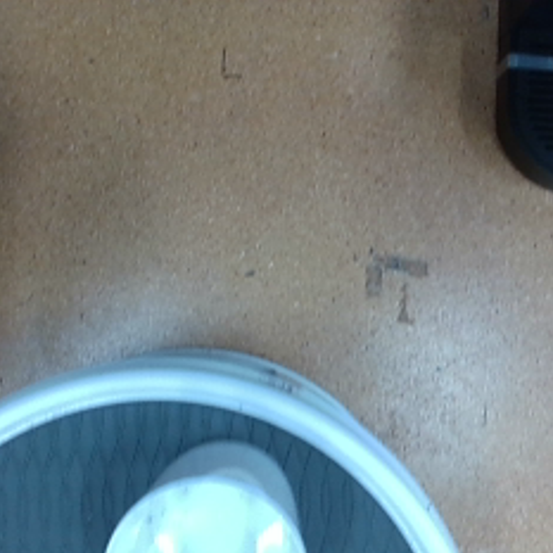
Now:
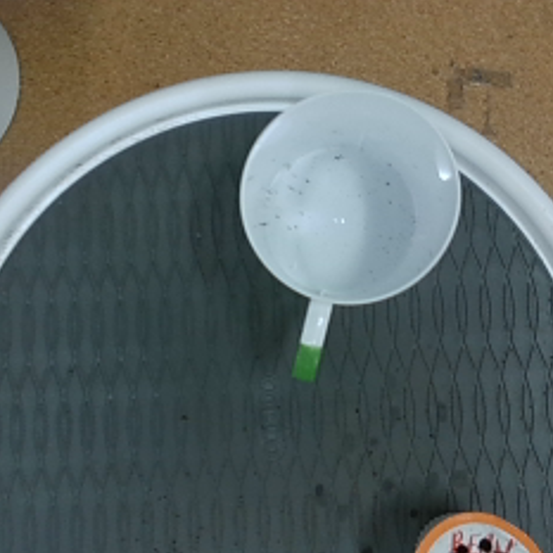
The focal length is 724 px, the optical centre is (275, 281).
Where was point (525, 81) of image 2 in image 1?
[441, 272]
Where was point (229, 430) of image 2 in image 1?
out of view
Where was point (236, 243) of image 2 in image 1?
hidden
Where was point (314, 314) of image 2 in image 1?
out of view
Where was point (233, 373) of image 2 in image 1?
out of view
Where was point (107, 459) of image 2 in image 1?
out of view
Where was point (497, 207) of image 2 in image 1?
[373, 503]
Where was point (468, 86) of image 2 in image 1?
[386, 274]
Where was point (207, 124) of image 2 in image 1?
[99, 413]
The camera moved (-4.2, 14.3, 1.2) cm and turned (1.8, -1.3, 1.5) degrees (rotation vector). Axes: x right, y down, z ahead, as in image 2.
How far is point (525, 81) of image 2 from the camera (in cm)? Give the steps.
Same point in image 1: (441, 272)
Lens distortion: small
Without the rotation = (441, 272) rotated by (-1.8, 1.3, -1.5) degrees = (458, 290)
Disparity in y = 290 - 81 = 209 px
Pixels from centre = 290 - 281 = 9 px
Depth = (focal length · move down - pixels from centre · move ahead) / disparity = (724 · 14.3 - 9 · 1.2) / 209 = (10353.2 - 10.8) / 209 = 10342.4 / 209 = 49.5 cm
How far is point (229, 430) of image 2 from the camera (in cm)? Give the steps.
Same point in image 1: out of view, so can't triangulate
Depth by eye ≈ 31.5 cm
